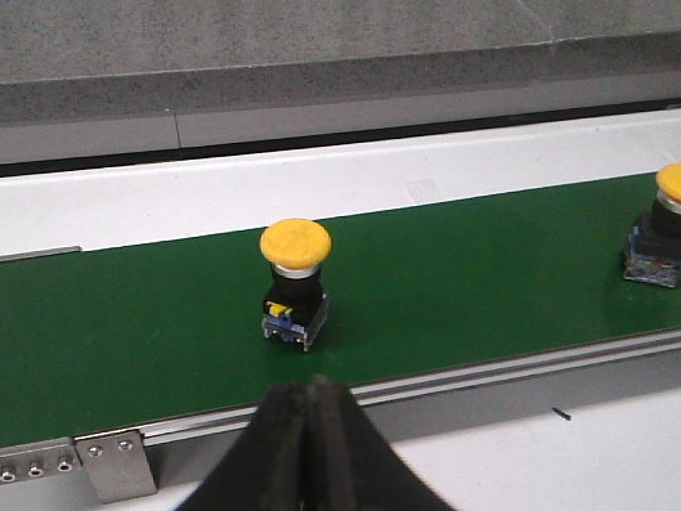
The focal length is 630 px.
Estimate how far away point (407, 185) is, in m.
0.609
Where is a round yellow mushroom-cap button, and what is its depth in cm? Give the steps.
Position in the image: (294, 243)
Opposite edges: (260, 244), (330, 244)
Size in the image = 330 - 260 = 70 px
Actual size ≈ 3.7 cm
Depth = focal length * actual size / size in the image = 630 * 3.7 / 70 = 33.3 cm
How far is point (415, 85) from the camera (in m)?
0.622
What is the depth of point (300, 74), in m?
0.591
